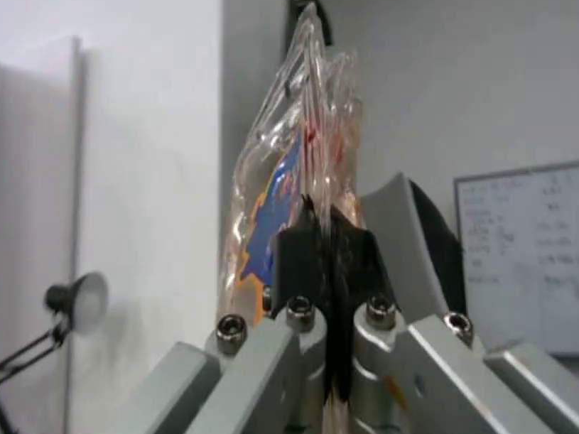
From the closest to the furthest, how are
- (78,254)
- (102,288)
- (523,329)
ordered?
(102,288) < (78,254) < (523,329)

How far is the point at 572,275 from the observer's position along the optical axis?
7.492 ft

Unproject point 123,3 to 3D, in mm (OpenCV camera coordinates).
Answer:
(-557, -540, 1166)

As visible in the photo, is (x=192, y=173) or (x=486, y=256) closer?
(x=192, y=173)

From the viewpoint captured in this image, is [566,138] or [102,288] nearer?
[102,288]

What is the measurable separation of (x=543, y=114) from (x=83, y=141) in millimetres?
2926

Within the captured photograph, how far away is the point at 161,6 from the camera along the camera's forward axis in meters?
1.106

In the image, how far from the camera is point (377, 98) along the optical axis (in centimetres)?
294.6

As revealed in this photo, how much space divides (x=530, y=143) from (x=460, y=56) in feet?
2.416

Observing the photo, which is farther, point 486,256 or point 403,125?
point 403,125

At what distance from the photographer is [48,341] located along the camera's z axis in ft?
3.125

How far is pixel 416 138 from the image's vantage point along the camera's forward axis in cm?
286.4

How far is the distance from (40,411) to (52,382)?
0.078 m

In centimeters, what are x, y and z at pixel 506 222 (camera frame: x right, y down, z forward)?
(152.4, 3.0, 241.9)

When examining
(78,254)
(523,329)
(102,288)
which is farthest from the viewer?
(523,329)

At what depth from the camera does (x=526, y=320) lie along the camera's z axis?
2.351m

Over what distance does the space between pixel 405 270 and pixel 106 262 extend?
132.1cm

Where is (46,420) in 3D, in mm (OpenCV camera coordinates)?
(-738, 464, 1039)

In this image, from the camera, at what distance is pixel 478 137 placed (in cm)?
268.5

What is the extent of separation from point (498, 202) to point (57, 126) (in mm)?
2596

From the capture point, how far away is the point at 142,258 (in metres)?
1.026

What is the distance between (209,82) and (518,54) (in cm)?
264.3

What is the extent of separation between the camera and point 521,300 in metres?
2.373
